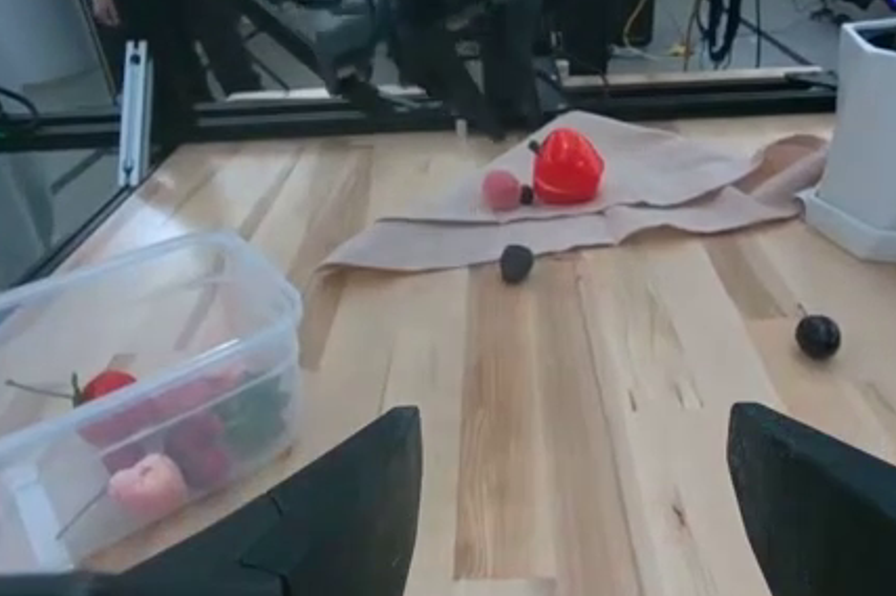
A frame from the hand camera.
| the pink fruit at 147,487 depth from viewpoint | 0.295 m |
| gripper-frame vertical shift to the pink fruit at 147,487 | down: 0.120 m |
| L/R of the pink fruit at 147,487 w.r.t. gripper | left |
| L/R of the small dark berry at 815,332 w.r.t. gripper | right |
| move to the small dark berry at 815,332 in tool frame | right: 0.166 m, then down: 0.094 m, then forward: 0.270 m |
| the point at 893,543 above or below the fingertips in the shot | below |
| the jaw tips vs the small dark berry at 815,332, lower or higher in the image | lower |
